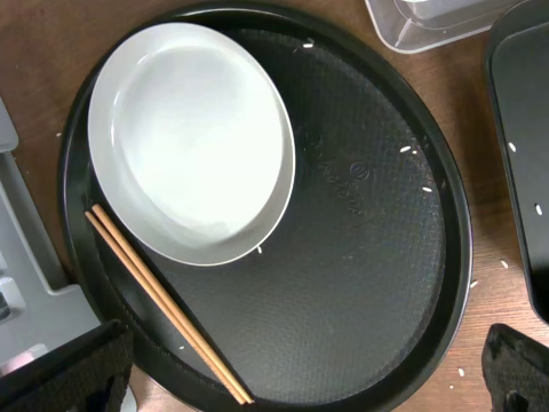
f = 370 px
Which sits in front relative to the camera, the point at <53, 244> or the point at <184, 55>?
Answer: The point at <184, 55>.
Quick one: depth of the point at <440, 163>?
Answer: 22.6 centimeters.
Based on this photo, what's the distance between the point at <84, 66> and the point at <472, 176>?
Answer: 33.7 centimeters.
whether the point at <472, 176> is farther from the viewer than the point at <60, 303>
Write 1 for yes and 0 for no.
Answer: 0
What is the distance between the camera and the point at <238, 136>?
Answer: 29.3 centimeters.
How much distance lies between the point at <238, 136> and the point at <60, 303>, point to point?
Answer: 26.5 centimeters.
Find the distance between the point at <84, 66> and the camera.
Answer: 34.4 centimeters.
